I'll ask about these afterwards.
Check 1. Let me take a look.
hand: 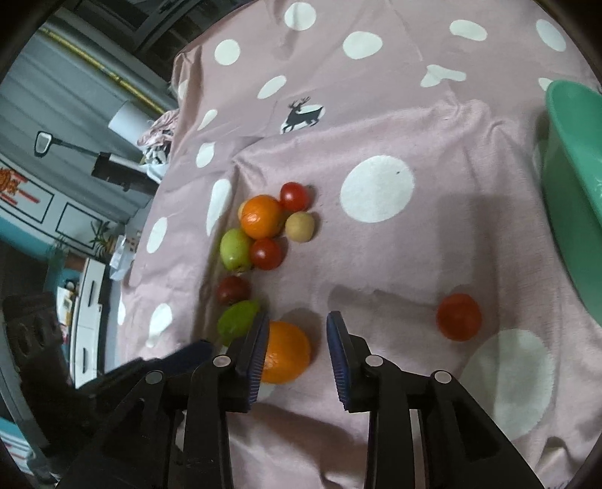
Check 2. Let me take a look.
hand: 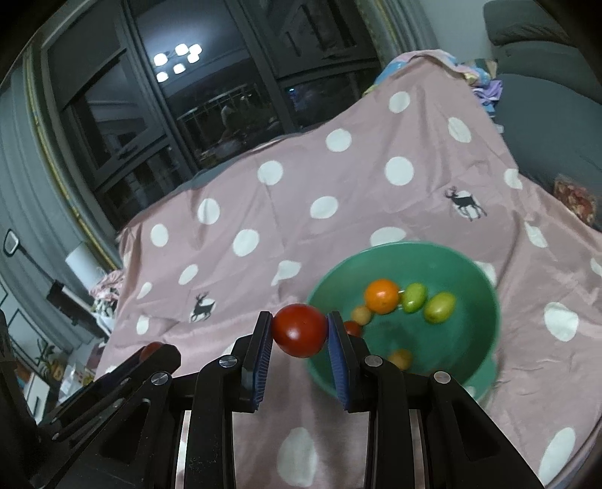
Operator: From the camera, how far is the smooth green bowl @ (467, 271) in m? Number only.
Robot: 0.209
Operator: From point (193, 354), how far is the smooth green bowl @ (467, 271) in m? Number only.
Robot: 0.426
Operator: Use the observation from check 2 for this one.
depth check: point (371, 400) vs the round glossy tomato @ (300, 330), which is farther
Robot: round glossy tomato @ (300, 330)
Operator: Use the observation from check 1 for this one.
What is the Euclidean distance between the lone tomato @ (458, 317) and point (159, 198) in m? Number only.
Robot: 0.520
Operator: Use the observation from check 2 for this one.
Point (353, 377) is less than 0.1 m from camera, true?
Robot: Yes.
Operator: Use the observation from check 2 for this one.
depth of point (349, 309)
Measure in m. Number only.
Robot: 0.297
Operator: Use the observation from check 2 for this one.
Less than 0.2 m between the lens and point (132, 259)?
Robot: No.
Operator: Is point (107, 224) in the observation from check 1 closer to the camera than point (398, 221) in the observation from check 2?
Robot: No.
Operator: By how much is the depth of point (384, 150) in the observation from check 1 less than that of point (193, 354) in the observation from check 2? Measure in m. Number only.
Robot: 0.160
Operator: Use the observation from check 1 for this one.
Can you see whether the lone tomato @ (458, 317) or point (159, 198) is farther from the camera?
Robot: point (159, 198)
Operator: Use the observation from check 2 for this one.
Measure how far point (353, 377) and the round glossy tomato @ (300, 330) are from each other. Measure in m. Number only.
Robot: 0.039
